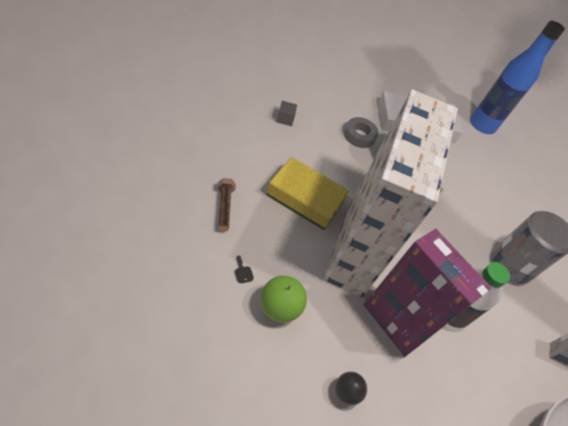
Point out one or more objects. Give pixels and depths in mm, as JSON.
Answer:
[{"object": "key", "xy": [243, 272], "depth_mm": 664}, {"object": "can", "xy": [532, 247], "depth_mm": 685}, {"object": "sponge", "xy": [307, 193], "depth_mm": 732}, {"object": "ball", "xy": [351, 388], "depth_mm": 565}]

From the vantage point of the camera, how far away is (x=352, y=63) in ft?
3.32

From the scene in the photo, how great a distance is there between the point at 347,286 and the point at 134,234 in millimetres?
312

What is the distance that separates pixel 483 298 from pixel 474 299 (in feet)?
0.37

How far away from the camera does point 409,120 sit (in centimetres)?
56.4

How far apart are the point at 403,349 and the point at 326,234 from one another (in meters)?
0.20

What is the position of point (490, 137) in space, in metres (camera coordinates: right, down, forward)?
(0.422, -0.155, 0.963)

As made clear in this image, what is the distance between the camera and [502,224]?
2.712 feet

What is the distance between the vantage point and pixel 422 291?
56.1cm

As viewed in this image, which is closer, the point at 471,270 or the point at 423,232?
the point at 471,270

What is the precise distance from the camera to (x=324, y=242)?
2.383 feet

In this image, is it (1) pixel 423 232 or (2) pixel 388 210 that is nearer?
(2) pixel 388 210

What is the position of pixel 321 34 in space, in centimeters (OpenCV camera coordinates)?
(8.4, -39.9, 105.1)

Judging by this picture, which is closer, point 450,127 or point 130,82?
point 450,127

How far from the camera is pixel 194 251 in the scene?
26.42 inches

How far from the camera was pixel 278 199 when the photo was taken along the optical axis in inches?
29.34

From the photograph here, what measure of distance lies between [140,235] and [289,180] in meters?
0.24

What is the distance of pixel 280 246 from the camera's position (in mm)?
706
